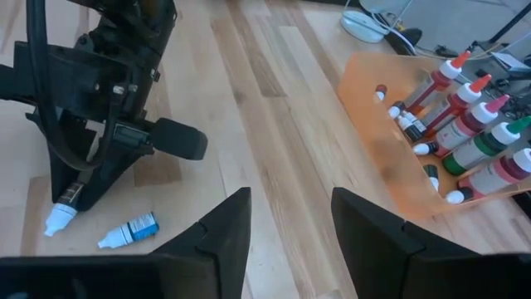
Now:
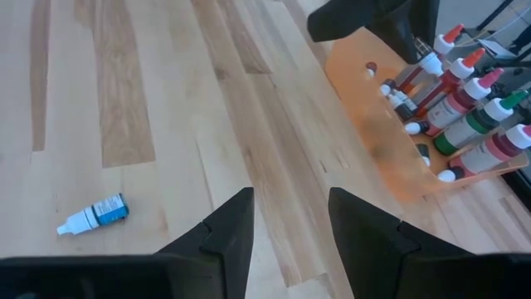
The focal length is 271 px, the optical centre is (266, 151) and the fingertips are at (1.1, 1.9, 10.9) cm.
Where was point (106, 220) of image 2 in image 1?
[140, 236]
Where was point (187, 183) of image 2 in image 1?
[210, 202]
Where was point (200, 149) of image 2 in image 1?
[221, 170]
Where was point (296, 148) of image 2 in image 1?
[310, 168]
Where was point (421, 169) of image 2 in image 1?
[429, 189]
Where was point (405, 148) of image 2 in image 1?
[413, 168]
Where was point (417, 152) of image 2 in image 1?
[425, 173]
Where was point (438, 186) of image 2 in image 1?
[447, 206]
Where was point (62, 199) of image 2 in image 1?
[101, 216]
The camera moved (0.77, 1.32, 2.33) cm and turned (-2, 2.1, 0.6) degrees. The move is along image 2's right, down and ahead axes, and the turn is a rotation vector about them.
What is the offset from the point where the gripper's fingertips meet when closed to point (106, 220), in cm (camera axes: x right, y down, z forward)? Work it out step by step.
Same point in image 1: (140, 236)
Lens distortion: small
Without the rotation = (140, 236) rotated by (2, -2.1, -0.6) degrees = (130, 228)
Parallax in x = 130 - 106 = 24 px
Pixels from centre = 130 - 266 = -136 px
Depth = (focal length * move right - pixels from centre * move ahead) / parallax = (271 * 0.77 - (-136) * 2.33) / 24 = (208.67 - (-316.88)) / 24 = 525.55 / 24 = 21.9 cm
Right of the camera ≈ -13.1 cm
Down from the camera ≈ 5.7 cm
Offset = (right, down, depth) - fingertips = (-13.1, 5.7, 21.9) - (1.1, 1.9, 10.9) = (-14.2, 3.8, 11.0) cm
If I closed now, would that point be between the fingertips? no
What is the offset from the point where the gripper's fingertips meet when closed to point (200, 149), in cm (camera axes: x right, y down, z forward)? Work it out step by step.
Same point in image 1: (221, 170)
Lens distortion: small
Without the rotation = (221, 170) rotated by (2, -2.1, -0.6) degrees = (211, 161)
Parallax in y = 161 - 149 = 12 px
Pixels from centre = 161 - 151 = 10 px
Depth = (focal length * move down - pixels from centre * move ahead) / parallax = (271 * 1.32 - 10 * 2.33) / 12 = (357.72 - 23.3) / 12 = 334.42 / 12 = 27.9 cm
Right of the camera = (x - centre x) * depth / focal length = (200 - 266) * 27.9 / 271 = -6.8 cm
Down from the camera = (y - centre y) * depth / focal length = (149 - 151) * 27.9 / 271 = -0.2 cm
Offset = (right, down, depth) - fingertips = (-6.8, -0.2, 27.9) - (1.1, 1.9, 10.9) = (-7.9, -2.1, 17.0) cm
If I closed now, would that point be between the fingertips? no
